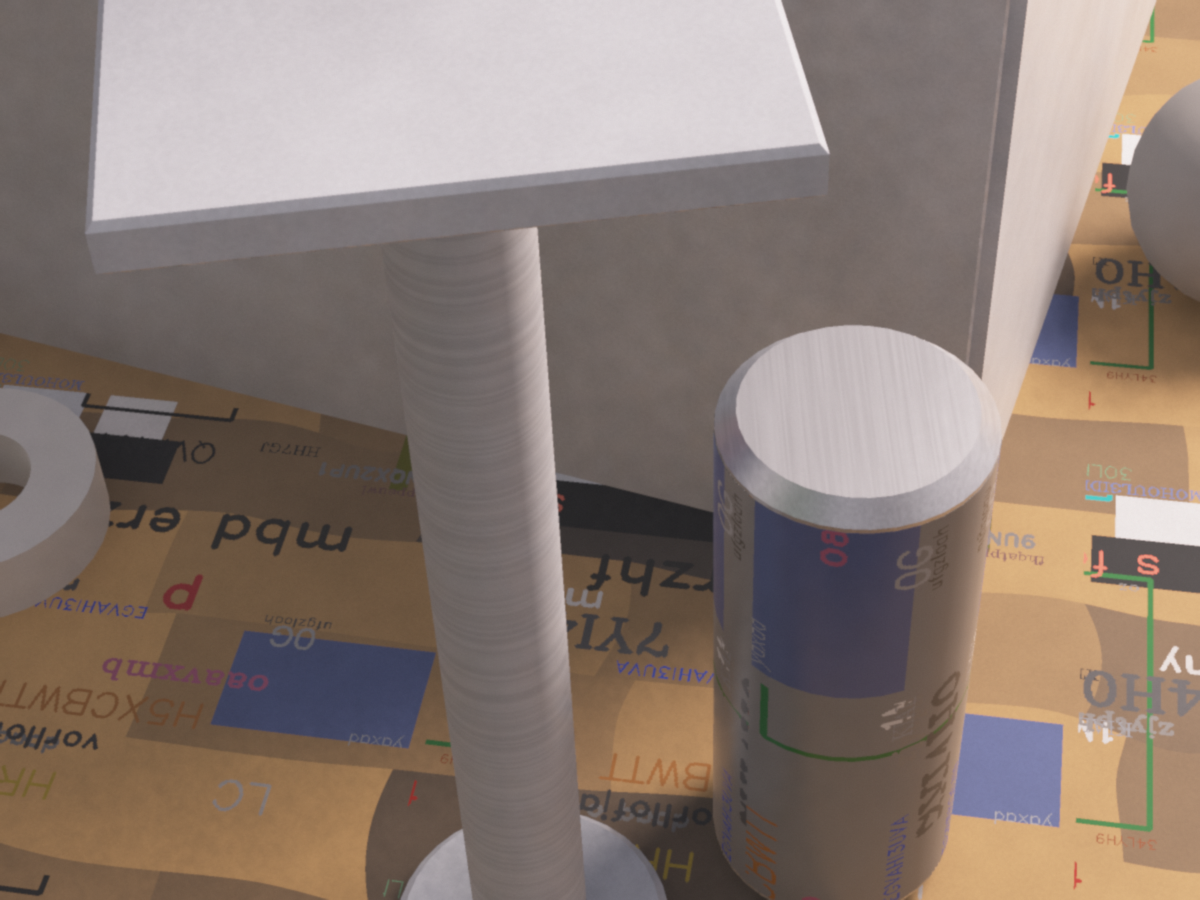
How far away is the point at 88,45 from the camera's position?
1.761 ft

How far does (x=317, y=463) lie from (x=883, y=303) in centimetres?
16.9

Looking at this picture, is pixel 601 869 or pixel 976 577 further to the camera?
pixel 601 869

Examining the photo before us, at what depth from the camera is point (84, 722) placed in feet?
1.748

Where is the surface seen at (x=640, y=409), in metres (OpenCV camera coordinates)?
(0.010, -0.010, 0.556)

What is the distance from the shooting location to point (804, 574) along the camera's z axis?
0.405m

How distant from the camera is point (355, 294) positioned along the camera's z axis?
56.5 centimetres

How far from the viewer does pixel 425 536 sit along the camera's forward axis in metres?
0.384

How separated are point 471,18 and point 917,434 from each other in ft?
0.510

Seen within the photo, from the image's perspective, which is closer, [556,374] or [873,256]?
[873,256]

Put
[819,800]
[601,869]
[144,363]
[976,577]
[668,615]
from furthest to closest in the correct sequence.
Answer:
[144,363], [668,615], [601,869], [819,800], [976,577]

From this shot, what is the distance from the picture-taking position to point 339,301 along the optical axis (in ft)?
1.866

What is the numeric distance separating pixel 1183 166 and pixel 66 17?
11.28 inches

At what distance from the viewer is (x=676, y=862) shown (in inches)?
19.66

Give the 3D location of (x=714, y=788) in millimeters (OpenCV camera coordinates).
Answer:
(25, 75, 490)

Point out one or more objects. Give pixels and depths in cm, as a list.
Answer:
- can (845, 607): 40.8 cm

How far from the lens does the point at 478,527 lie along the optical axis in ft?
1.222

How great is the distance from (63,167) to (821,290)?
0.665 feet
